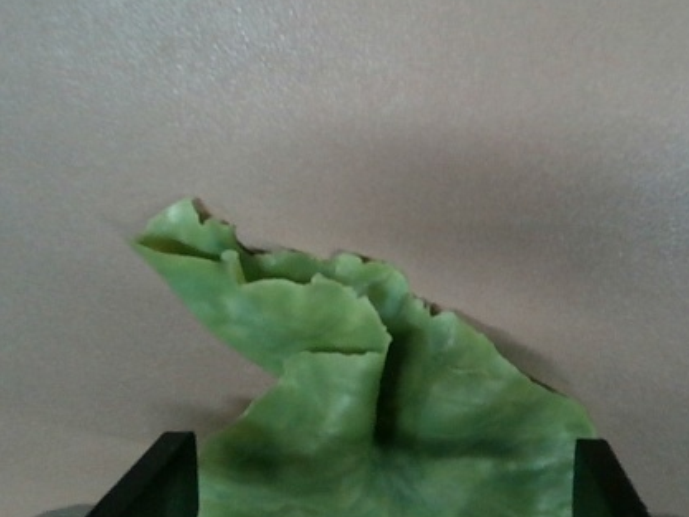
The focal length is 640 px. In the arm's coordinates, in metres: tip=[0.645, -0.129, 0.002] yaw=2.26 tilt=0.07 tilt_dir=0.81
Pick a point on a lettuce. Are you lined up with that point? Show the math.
Lettuce: pixel (374, 484)
Where the gripper would land: (386, 466)
Offset right in the image ~ -0.004 m
Offset up in the image ~ -0.005 m
Image right, in the arm's axes = (cos(yaw), sin(yaw)) = (cos(2.26), sin(2.26)) = (-0.636, 0.772)
Image up, in the arm's axes = (-sin(yaw), cos(yaw)) = (-0.772, -0.636)
Move = offset right * image right + offset up * image up = -0.004 * (-0.636, 0.772) + (-0.005) * (-0.772, -0.636) = (0.006, 0.000) m
Target = tip + move = (0.645, -0.129) + (0.006, 0.000) = (0.651, -0.129) m
Length of the move = sqrt(0.006**2 + 0.000**2) = 0.006 m
Lined up (within 0.02 m)? 0.006 < 0.02, so yes
